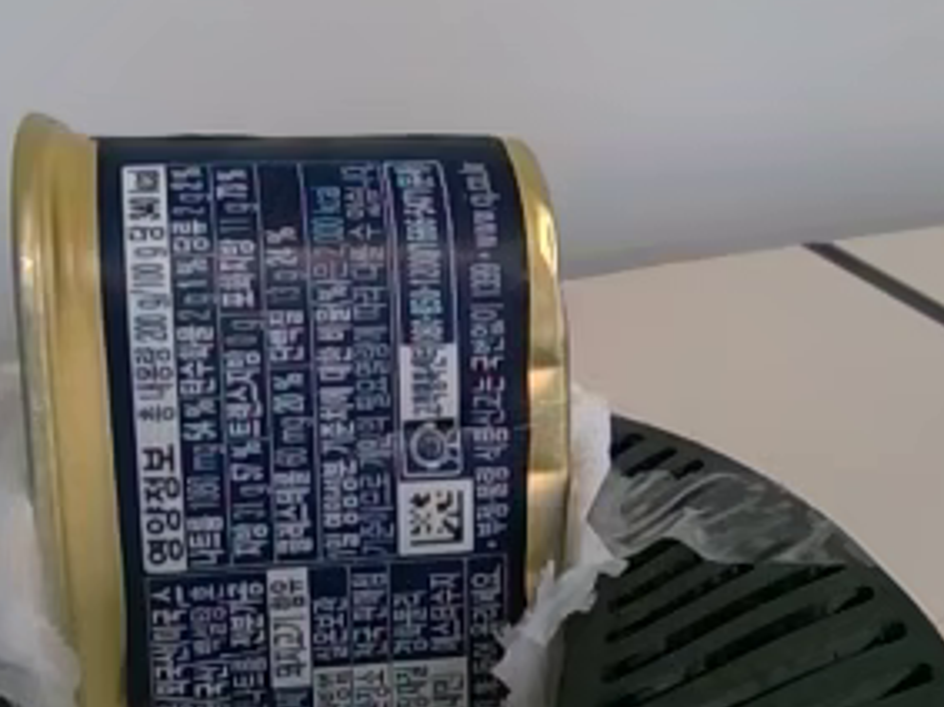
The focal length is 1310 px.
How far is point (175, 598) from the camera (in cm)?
10.6
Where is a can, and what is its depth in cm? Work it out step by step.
Position in the image: (298, 371)
Edge pixels: (57, 588), (559, 545)
Size in the image = sqrt((559 - 57)^2 + (588 - 545)^2) = 504 px
Physical size ≈ 4.2 cm
Depth = focal length * physical size / size in the image = 1310 * 4.2 / 504 = 10.9 cm
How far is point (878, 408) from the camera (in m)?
0.426
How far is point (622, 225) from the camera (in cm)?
51.7
